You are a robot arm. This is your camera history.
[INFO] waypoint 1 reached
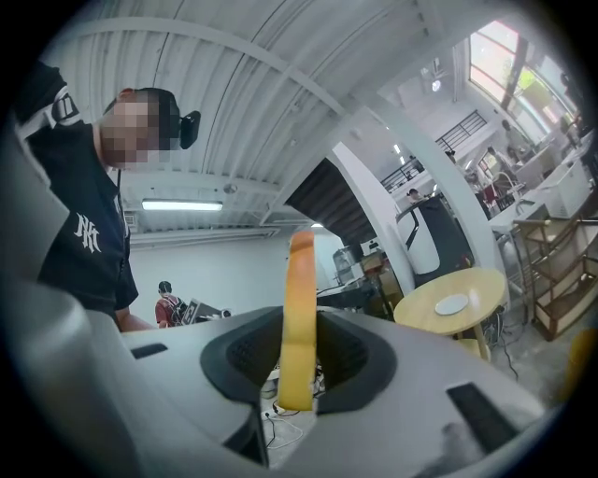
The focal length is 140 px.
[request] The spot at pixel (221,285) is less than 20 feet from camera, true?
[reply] Yep
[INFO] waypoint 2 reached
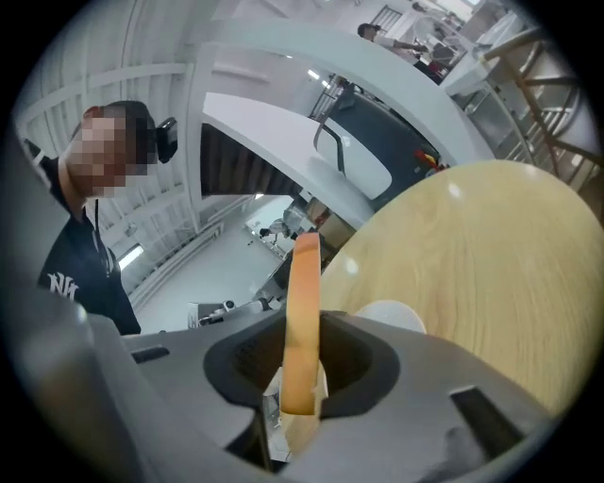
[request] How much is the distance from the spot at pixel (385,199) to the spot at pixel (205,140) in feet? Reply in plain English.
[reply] Taking depth into account, the spot at pixel (385,199) and the spot at pixel (205,140) are 7.5 feet apart.
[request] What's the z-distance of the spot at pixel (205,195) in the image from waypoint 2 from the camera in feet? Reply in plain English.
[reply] Looking through the camera, the spot at pixel (205,195) in the image from waypoint 2 is about 7.1 feet away.
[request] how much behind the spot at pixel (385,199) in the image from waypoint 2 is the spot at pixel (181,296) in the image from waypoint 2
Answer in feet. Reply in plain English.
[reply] The front-to-back separation from the spot at pixel (385,199) in the image from waypoint 2 back to the spot at pixel (181,296) in the image from waypoint 2 is 4.1 feet.
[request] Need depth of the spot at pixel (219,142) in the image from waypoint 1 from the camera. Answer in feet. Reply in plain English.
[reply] The spot at pixel (219,142) in the image from waypoint 1 lies at roughly 4.6 feet from the camera.
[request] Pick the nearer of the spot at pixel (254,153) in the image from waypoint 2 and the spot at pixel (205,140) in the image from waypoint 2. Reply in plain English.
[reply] Between the spot at pixel (254,153) in the image from waypoint 2 and the spot at pixel (205,140) in the image from waypoint 2, the lens is nearest to the spot at pixel (205,140) in the image from waypoint 2.
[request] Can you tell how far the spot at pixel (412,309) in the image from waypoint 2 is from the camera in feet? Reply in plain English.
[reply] The spot at pixel (412,309) in the image from waypoint 2 appears at a camera distance of 0.4 feet.
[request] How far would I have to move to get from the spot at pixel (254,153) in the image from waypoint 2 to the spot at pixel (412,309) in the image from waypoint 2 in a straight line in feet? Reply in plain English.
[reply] Measured in 3D, the distance from the spot at pixel (254,153) in the image from waypoint 2 to the spot at pixel (412,309) in the image from waypoint 2 is 8.5 feet.
